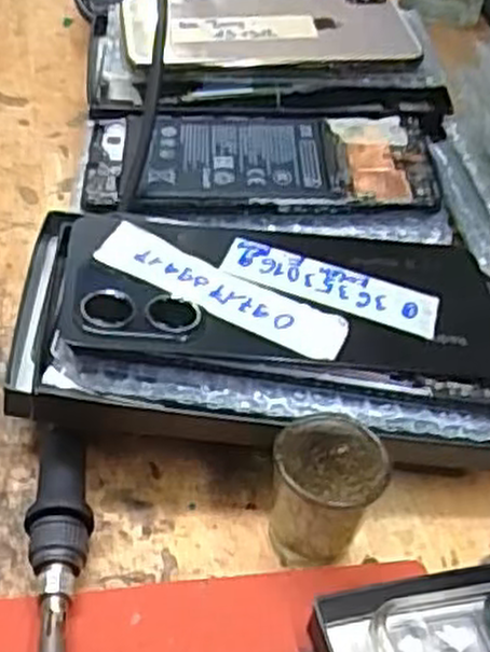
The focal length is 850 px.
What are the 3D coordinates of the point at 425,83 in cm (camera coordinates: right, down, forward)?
(9.2, -12.4, 45.9)

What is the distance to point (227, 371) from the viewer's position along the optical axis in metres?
0.30

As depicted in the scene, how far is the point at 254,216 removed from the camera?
0.38m

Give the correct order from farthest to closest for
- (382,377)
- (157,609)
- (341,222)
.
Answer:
1. (341,222)
2. (382,377)
3. (157,609)

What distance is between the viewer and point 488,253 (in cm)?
39.0

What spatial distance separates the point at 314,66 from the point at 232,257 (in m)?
0.17

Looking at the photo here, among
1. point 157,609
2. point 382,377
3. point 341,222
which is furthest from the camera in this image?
point 341,222

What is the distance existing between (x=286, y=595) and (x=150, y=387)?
84 millimetres

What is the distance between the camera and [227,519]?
0.30 m

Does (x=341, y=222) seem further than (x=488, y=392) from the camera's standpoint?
Yes

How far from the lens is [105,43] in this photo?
1.579ft

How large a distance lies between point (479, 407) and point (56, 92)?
32.0 cm

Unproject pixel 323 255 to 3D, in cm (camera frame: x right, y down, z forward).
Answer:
(3.0, -2.7, 33.7)

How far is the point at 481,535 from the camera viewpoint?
1.029 ft

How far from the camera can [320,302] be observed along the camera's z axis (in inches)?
12.44

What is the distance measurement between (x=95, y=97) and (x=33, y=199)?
0.234ft

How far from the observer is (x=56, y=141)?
1.526ft

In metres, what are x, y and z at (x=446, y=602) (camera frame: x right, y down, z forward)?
(0.064, 0.089, 0.273)

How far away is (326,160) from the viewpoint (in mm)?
406

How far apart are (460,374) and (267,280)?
7.7 centimetres

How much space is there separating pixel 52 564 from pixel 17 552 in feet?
0.09

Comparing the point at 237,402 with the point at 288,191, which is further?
the point at 288,191

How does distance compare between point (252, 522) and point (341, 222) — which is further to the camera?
point (341, 222)
